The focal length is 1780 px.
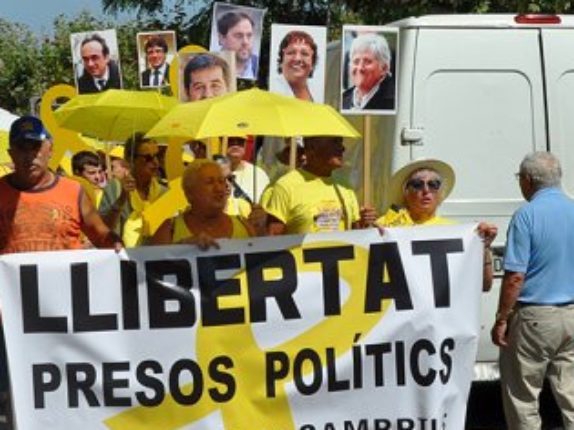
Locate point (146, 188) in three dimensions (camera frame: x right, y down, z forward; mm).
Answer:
(-1097, -207, 13980)

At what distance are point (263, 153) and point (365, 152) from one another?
13.9 ft

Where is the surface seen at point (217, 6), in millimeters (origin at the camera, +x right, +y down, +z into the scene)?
(-538, -1623, 13872)

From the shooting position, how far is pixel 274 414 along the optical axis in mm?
9252

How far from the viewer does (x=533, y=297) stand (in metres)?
9.67

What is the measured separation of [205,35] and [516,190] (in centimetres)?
3130

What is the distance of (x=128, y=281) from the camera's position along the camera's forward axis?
9173 millimetres

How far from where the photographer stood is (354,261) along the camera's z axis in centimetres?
937

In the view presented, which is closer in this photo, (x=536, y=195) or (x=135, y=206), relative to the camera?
(x=536, y=195)

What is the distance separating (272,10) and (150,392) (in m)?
28.5

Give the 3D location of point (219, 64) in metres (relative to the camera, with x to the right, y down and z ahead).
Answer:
(-0.48, -1.07, 12.64)

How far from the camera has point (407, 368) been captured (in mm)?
9393

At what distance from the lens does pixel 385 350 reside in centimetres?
940

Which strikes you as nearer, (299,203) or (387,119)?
(299,203)

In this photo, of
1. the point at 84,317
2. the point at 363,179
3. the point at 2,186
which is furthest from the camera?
the point at 363,179

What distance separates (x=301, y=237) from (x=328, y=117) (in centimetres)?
65

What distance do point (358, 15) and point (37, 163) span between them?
1295 cm

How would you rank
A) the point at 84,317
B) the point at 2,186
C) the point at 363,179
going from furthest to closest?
1. the point at 363,179
2. the point at 2,186
3. the point at 84,317

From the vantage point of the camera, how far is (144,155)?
1439cm

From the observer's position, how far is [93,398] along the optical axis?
914 cm

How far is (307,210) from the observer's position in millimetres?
9736

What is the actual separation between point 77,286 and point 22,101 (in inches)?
2771
